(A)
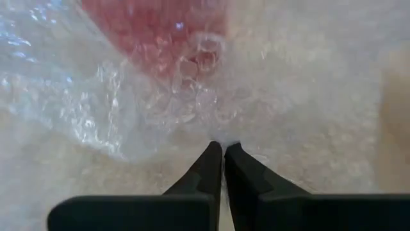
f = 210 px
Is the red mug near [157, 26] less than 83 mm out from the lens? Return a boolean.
False

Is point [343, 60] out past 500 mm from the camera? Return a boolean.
False

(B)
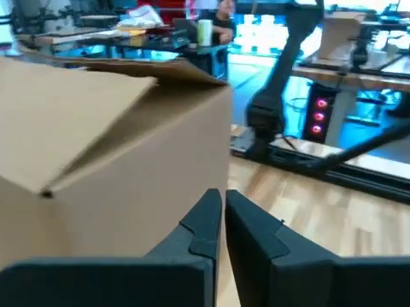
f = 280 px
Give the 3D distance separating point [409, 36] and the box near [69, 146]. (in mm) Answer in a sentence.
The distance is about 2690 mm.

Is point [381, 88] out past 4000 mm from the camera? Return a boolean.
False

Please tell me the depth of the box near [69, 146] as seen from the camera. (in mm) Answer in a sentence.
The box near [69, 146] sits about 182 mm away.

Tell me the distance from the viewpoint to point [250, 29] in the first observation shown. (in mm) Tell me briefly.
202 mm or so.

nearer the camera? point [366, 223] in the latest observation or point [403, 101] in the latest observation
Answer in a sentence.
Point [366, 223] in the latest observation is nearer.

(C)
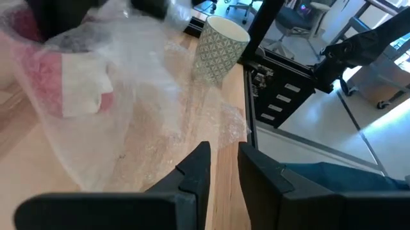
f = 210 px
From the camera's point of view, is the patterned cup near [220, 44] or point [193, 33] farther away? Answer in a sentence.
Point [193, 33], it's more distant.

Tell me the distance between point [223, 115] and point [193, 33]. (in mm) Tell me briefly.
Roughly 266 mm in a straight line.

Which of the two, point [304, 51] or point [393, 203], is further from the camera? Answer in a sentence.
My answer is point [304, 51].

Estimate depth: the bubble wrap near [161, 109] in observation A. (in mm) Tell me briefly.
Roughly 184 mm.

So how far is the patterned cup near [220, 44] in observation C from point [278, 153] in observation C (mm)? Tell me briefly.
Approximately 1409 mm.

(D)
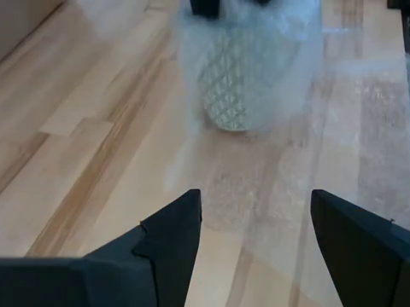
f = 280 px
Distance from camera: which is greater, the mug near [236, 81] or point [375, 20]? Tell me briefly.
Point [375, 20].

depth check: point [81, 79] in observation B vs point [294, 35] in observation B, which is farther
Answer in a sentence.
The more distant is point [294, 35] in observation B.

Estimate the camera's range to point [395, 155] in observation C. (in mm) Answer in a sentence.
Its depth is about 2242 mm.

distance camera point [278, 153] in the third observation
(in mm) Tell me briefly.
Around 1581 mm.

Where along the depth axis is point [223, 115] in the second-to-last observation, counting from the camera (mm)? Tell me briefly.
Maybe 369 mm.

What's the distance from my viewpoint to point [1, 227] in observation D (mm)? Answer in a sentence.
It's about 275 mm away.

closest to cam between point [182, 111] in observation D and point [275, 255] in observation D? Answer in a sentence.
Point [275, 255] in observation D is closer.

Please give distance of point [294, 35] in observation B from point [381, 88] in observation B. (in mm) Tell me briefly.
Estimated: 1379 mm.

